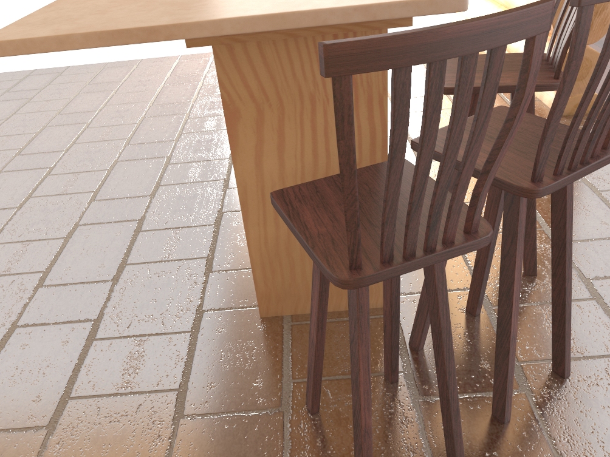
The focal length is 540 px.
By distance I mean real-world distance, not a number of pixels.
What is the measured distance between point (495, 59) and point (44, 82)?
224 inches

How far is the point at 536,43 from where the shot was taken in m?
0.88

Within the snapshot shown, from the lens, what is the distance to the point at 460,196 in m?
1.05

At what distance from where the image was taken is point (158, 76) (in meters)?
5.34

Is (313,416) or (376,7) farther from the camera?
(313,416)

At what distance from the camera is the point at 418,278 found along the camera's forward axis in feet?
7.79

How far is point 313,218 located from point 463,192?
0.36m

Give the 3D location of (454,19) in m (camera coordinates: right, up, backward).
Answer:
(1.68, 2.35, -6.06)

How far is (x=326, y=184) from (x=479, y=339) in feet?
3.40

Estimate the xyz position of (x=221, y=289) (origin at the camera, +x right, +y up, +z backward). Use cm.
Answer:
(-38, -27, -243)

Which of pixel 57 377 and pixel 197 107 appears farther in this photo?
pixel 197 107

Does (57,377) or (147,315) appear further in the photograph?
(147,315)

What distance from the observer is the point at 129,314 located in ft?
7.68

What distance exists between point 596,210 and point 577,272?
22.0 inches

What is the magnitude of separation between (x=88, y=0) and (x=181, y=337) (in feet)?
4.19

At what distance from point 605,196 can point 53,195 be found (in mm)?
3182

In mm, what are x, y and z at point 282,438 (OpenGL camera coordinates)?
(-72, -684, -1753)

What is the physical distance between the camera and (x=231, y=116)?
1770 millimetres

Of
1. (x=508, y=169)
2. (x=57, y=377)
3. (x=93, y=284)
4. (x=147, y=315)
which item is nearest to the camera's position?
(x=508, y=169)

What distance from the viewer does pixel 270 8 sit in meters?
1.32

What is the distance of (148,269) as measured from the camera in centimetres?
261

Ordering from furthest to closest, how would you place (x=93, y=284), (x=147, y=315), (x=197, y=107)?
(x=197, y=107), (x=93, y=284), (x=147, y=315)

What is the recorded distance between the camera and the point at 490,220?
71.9 inches
